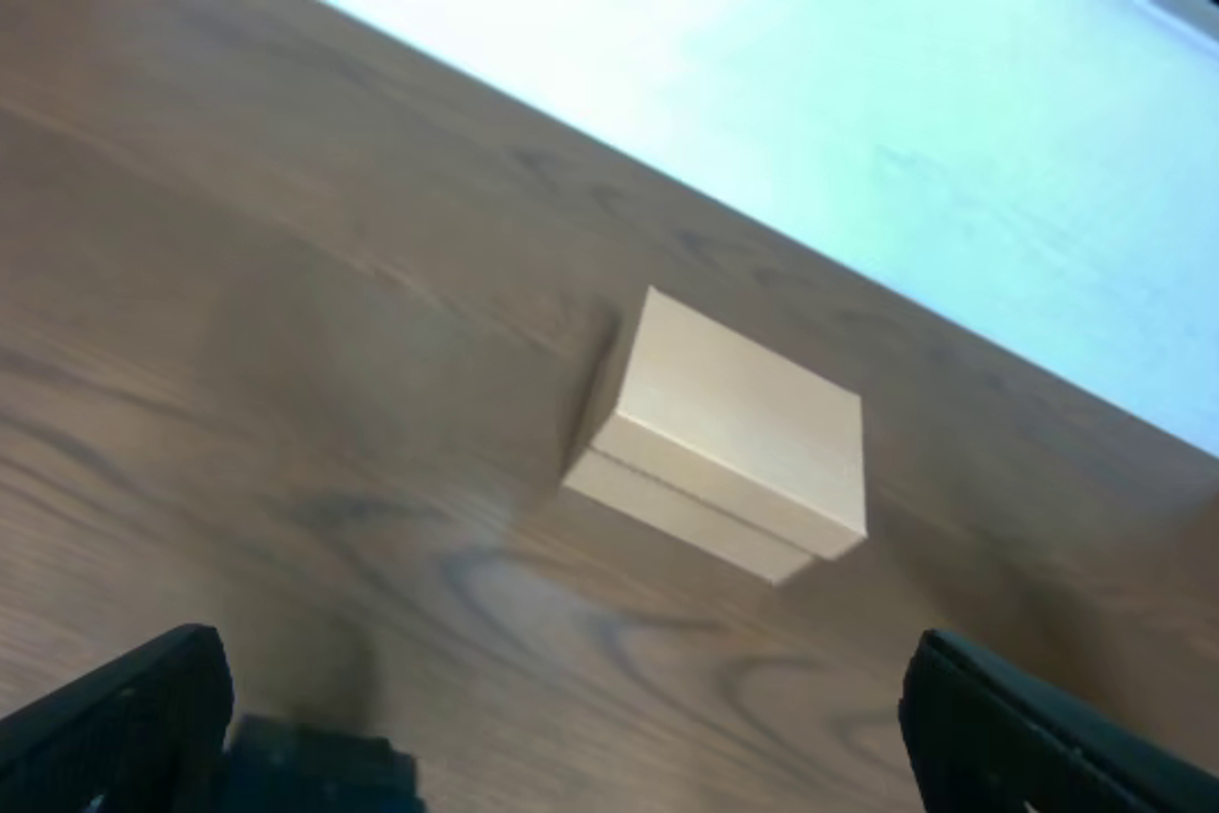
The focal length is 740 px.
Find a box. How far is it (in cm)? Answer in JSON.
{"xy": [718, 439], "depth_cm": 49.7}
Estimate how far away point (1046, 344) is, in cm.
93.5
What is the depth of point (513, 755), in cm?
43.3
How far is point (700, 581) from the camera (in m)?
0.554
